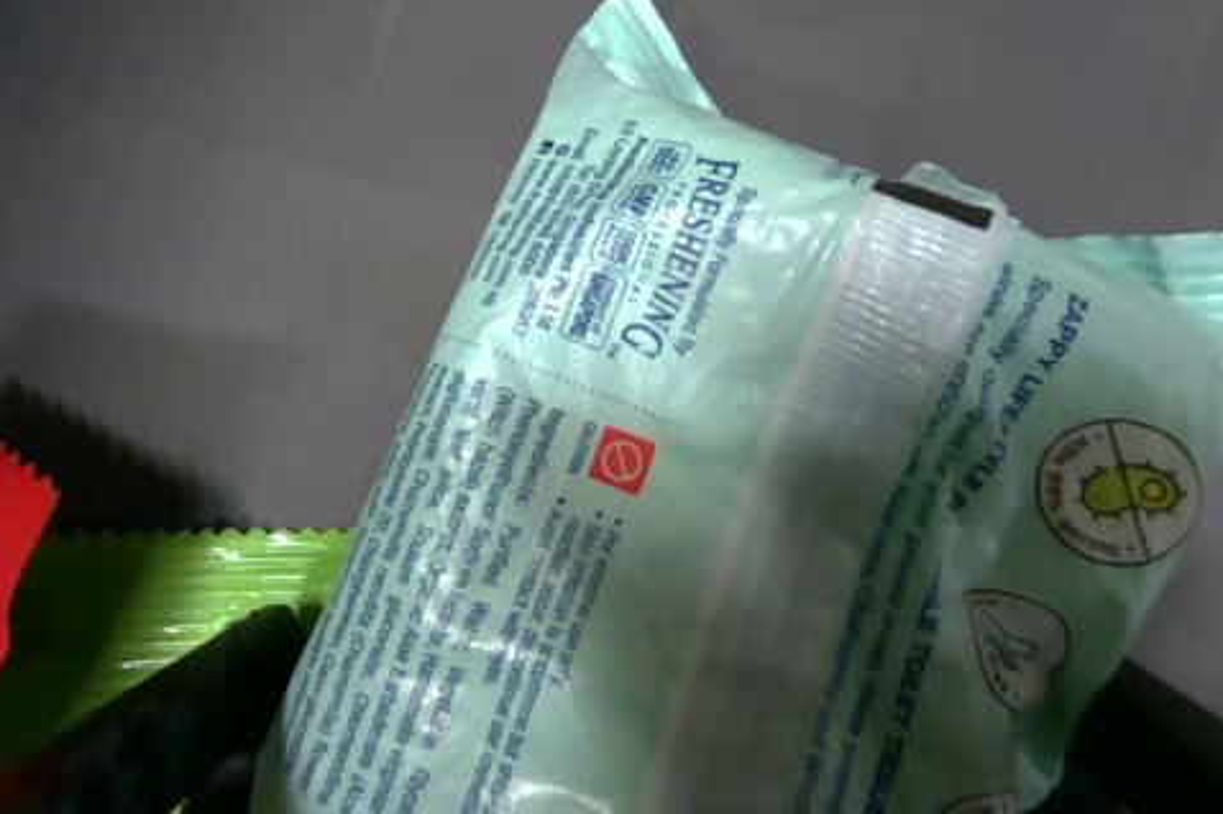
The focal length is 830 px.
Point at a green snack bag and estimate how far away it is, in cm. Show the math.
Position in the image: (817, 438)
Edge pixels: (418, 388), (1131, 634)
Apparent span = √((1131 − 418)² + (634 − 388)²) = 754 px
Real span ≈ 6.7 cm
Distance from the camera = focal length × real span / apparent span = 830 × 6.7 / 754 = 7.4 cm
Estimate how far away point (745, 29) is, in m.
0.11
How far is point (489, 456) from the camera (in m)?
0.07
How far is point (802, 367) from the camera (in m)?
0.07
